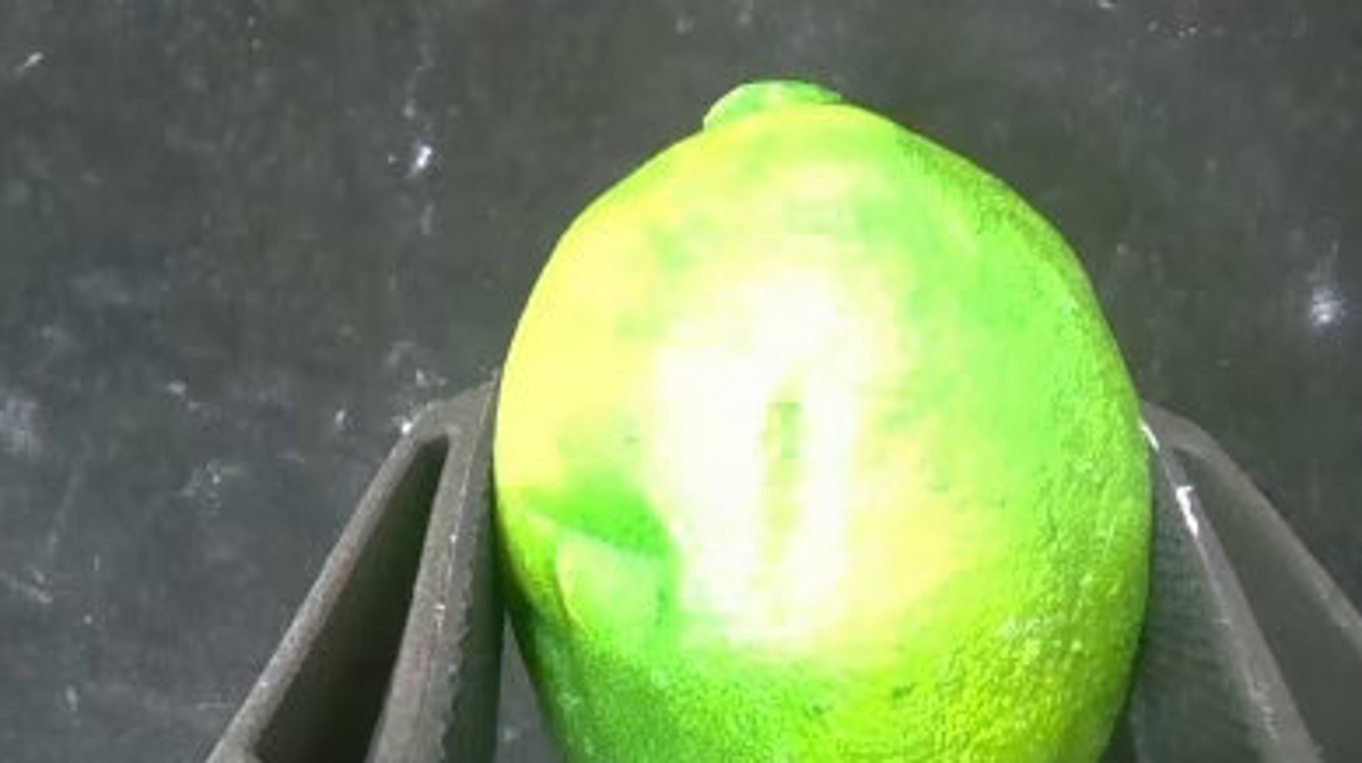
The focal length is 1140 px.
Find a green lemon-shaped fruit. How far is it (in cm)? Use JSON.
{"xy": [821, 453], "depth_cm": 8.6}
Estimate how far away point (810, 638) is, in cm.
8.6
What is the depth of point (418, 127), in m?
0.15
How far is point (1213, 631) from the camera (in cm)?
9.0
